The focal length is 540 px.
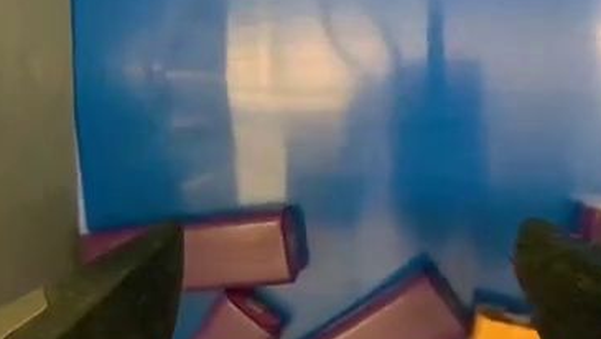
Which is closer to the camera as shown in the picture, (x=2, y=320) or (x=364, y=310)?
(x=2, y=320)

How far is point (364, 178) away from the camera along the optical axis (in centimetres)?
17.9

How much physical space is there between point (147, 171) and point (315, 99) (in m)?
0.07

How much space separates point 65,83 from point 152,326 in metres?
0.13

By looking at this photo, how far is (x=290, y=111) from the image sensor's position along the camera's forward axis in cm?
18.2

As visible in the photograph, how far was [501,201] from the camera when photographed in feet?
0.56

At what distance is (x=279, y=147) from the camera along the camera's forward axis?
18.4cm

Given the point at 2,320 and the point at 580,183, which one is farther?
the point at 580,183

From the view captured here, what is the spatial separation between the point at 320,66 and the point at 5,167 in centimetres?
10.3

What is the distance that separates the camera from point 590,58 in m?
0.16

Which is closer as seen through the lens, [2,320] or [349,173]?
[2,320]

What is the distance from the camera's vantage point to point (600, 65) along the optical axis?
0.16 metres

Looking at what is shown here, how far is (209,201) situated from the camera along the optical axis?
19.2 cm

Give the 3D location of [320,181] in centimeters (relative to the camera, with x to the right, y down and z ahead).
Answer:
(0.7, 0.4, 18.3)

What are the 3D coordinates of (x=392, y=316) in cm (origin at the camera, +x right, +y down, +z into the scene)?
(2.9, 4.7, 17.1)

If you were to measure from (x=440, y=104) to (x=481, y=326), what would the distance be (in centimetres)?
7.1

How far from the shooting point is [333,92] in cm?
17.8

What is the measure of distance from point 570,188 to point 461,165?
3.4 cm

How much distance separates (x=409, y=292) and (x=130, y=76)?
0.399ft

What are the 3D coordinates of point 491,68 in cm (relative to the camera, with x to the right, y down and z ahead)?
(6.0, -3.2, 16.6)

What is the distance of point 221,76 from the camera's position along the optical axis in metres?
0.18
